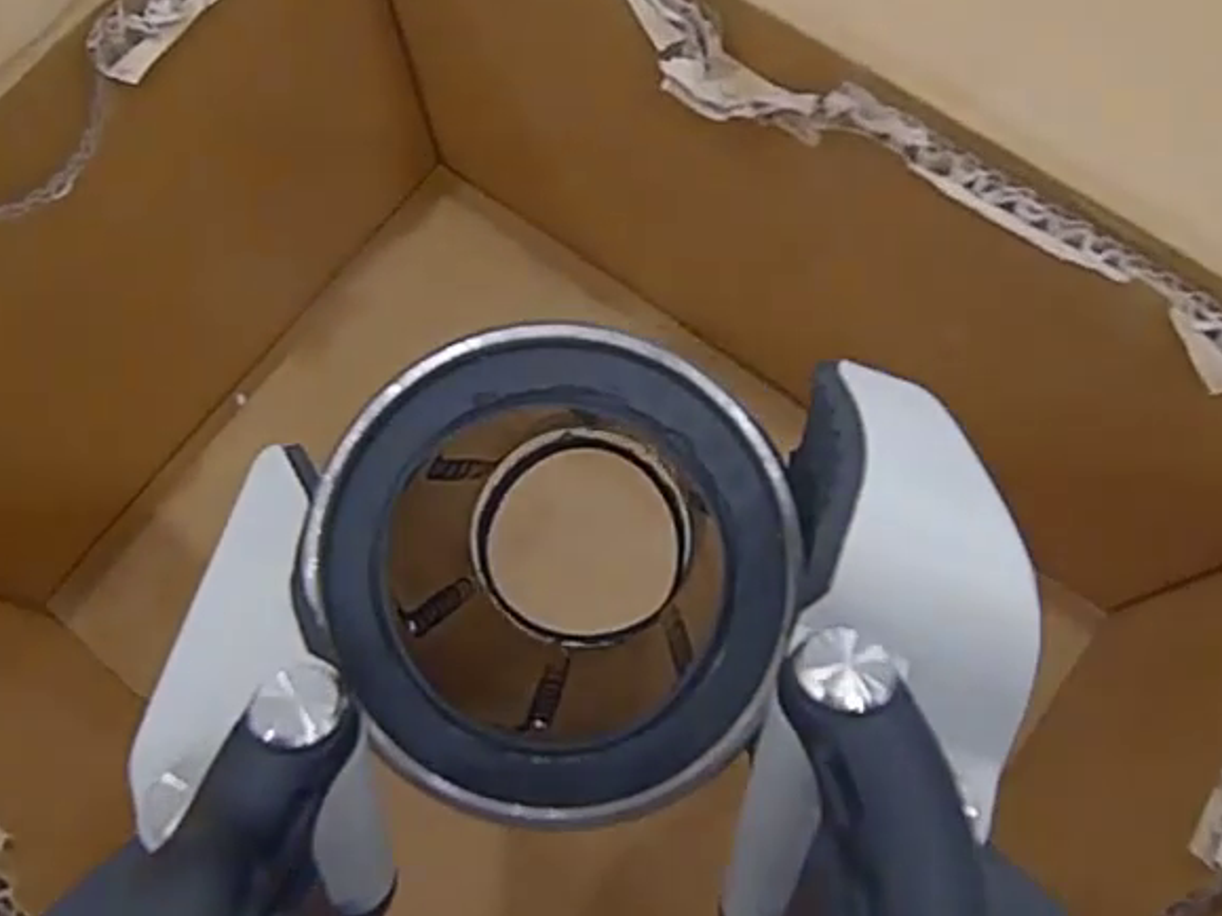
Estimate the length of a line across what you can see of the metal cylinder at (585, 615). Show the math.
Physical span ≈ 4.8 cm
Edges: (426, 359), (691, 786)
Apparent span = √((691 - 426)² + (786 - 359)²) = 503 px
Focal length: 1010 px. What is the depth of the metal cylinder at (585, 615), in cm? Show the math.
Depth = focal length · physical span / apparent span = 1010 · 4.8 / 503 = 9.6 cm
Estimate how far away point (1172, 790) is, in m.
0.20
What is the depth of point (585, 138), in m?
0.30
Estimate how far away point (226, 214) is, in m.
0.31
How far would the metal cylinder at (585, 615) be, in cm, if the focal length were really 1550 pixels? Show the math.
Depth = focal length · physical span / apparent span = 1550 · 4.8 / 503 = 14.8 cm
